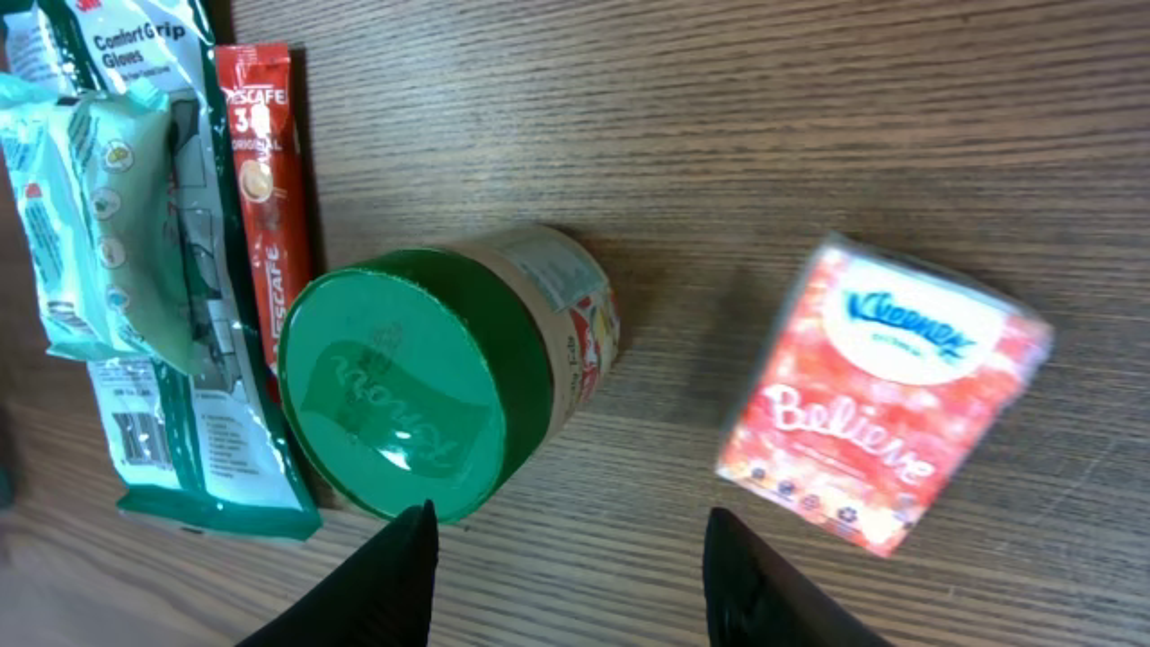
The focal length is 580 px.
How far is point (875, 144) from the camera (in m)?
0.155
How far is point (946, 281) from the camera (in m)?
0.137
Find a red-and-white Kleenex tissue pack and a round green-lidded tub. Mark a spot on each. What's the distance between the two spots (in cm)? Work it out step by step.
Red-and-white Kleenex tissue pack: at (908, 351), depth ≈ 14.1 cm
Round green-lidded tub: at (450, 342), depth ≈ 12.3 cm
Gap in the image plane ≈ 10.8 cm
Depth gap = 14.1 − 12.3 = 1.8 cm
Straight-line distance = √(gap in the image plane² + depth gap²) = √(10.8² + 1.8²) = 10.9 cm
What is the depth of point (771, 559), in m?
0.074
